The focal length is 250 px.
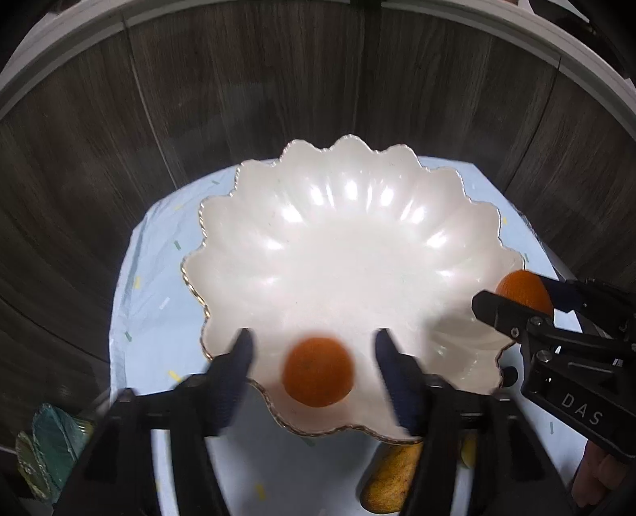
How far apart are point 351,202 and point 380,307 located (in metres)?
0.123

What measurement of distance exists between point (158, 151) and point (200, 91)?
107mm

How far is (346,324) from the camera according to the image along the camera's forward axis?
199 millimetres

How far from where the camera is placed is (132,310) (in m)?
0.195

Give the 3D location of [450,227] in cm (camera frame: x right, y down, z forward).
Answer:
(14.3, -3.5, 23.9)

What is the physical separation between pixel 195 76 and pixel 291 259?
0.973 feet

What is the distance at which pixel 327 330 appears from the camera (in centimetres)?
19.5

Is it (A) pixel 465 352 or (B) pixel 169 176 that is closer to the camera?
(A) pixel 465 352

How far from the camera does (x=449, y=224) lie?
0.240m

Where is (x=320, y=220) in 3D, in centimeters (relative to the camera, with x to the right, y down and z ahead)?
(0.3, -4.1, 26.3)

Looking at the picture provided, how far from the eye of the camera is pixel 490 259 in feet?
0.650

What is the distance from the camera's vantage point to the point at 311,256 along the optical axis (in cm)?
23.9

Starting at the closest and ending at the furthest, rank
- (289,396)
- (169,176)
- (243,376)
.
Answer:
(243,376) < (289,396) < (169,176)

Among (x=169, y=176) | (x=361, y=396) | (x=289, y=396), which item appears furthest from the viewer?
(x=169, y=176)

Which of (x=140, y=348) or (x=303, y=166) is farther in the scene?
(x=303, y=166)

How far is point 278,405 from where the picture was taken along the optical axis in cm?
11.6

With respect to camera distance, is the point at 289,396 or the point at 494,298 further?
the point at 289,396

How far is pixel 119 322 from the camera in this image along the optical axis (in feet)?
0.603

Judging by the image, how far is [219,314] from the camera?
0.505 feet

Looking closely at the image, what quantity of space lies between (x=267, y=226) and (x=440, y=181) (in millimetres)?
193

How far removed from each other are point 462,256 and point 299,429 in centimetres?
21.9

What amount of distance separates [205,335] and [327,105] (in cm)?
50.4

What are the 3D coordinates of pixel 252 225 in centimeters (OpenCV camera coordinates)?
(-6.2, -3.1, 22.7)
